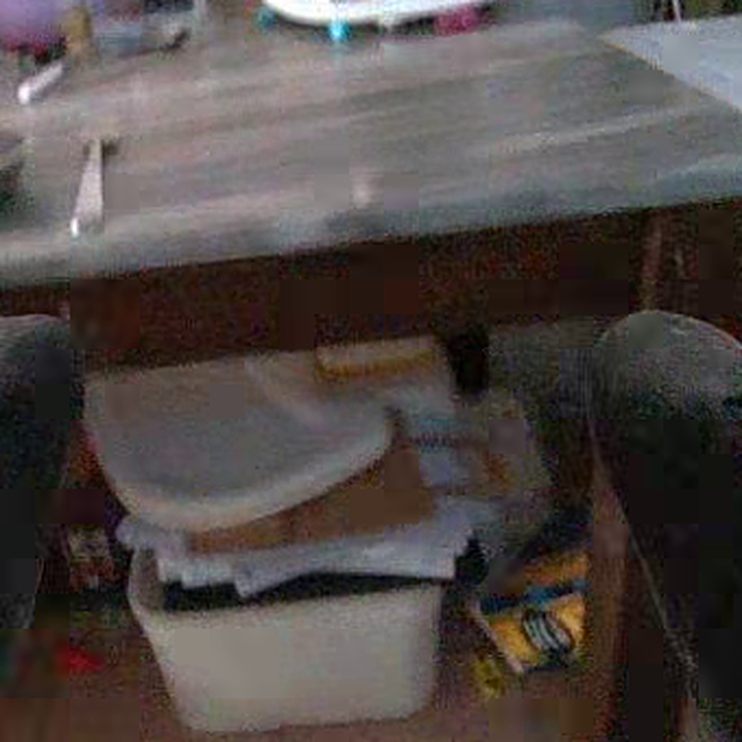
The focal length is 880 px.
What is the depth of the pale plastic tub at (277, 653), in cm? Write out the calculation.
True span ≈ 30.5 cm
Opposite edges: (149, 639), (435, 671)
Span in the image = √((435 − 149)² + (671 − 639)²) = 288 px
Depth = focal length × true span ÷ span in the image = 880 × 30.5 ÷ 288 = 93.2 cm
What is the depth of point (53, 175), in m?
0.52
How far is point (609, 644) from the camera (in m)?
0.63
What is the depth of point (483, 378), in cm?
110.1
